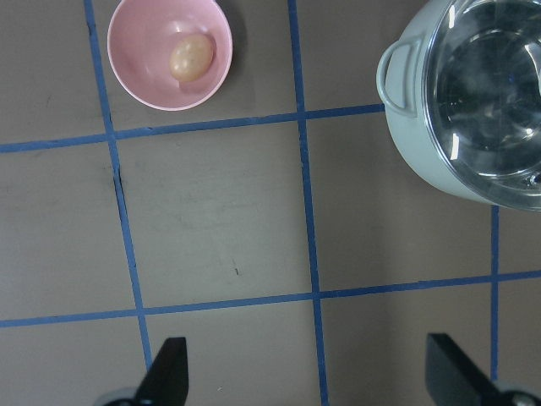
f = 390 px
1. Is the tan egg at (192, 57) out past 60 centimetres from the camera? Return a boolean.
False
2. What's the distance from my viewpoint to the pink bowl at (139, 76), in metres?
0.448
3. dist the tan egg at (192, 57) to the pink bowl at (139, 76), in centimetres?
6.7
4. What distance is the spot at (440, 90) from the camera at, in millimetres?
438
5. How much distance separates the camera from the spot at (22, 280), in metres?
0.523
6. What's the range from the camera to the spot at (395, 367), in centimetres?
54.3
